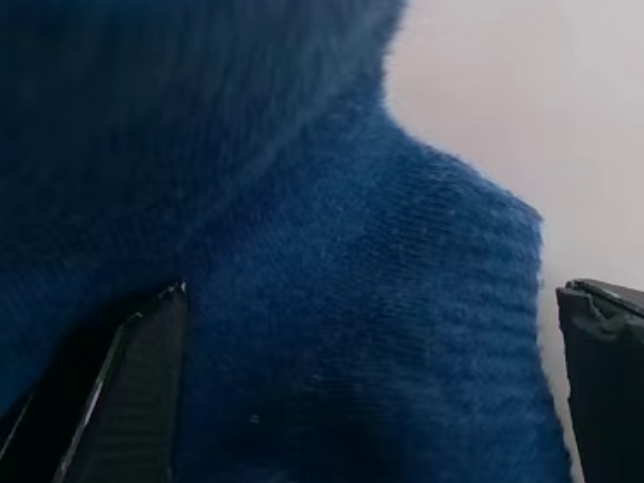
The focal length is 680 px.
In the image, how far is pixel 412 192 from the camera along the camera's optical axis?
108 millimetres

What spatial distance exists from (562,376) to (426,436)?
0.026m

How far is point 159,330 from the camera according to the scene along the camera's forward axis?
81mm

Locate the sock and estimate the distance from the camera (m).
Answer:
[282, 340], 0.097 m

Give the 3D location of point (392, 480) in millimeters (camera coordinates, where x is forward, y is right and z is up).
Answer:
(88, 9, -31)

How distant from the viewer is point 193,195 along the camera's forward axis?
0.088m

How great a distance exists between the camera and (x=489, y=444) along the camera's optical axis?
0.090m

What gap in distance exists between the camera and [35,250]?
0.078 m

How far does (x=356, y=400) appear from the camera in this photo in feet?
0.304

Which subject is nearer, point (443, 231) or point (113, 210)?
point (113, 210)

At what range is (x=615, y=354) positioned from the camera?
8.1 centimetres

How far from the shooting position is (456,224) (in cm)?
10.6

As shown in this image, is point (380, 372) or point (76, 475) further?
point (380, 372)

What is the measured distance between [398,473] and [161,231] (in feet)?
0.145

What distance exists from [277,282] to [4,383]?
0.128 ft

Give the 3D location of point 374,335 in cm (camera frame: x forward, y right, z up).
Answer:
(9.7, 0.8, -1.4)
